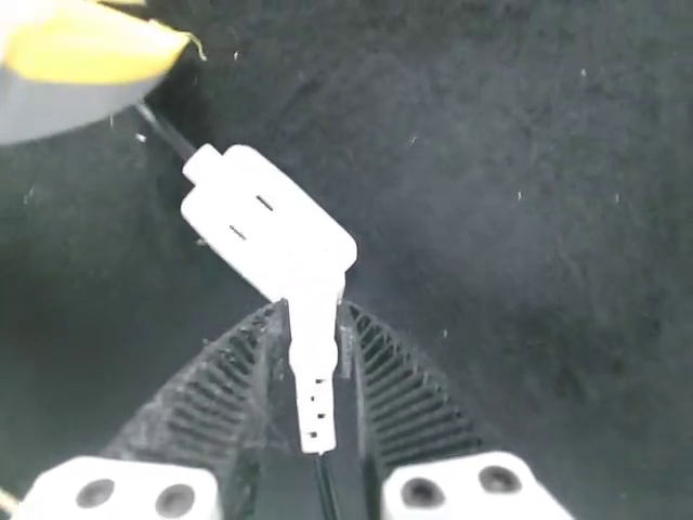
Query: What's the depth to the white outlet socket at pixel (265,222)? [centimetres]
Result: 14.6 cm
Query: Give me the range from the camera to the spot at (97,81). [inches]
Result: 4.0 in
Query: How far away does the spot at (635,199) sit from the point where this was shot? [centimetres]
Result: 16.0 cm
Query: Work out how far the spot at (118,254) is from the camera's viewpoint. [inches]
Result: 6.6 in
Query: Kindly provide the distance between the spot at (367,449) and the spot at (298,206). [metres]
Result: 0.080 m
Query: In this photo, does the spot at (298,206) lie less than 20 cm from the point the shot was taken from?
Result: yes
